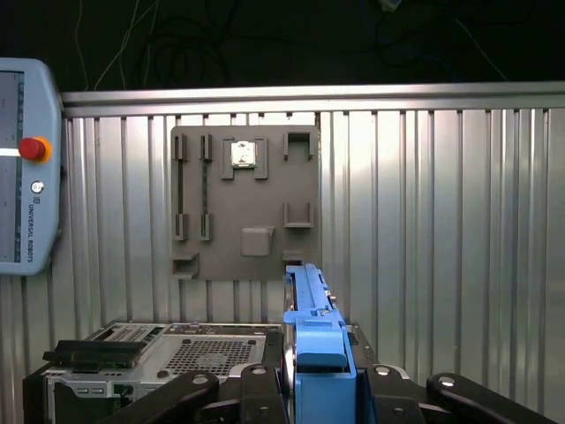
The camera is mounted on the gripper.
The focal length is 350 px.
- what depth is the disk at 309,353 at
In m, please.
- roughly 0.115 m
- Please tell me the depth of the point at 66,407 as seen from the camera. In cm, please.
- roughly 35.2 cm
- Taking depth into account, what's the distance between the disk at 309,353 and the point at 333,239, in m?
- roughly 0.392 m
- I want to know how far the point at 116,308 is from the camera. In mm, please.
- roughly 514 mm
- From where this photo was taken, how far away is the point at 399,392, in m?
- roughly 0.099 m
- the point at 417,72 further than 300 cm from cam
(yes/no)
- no
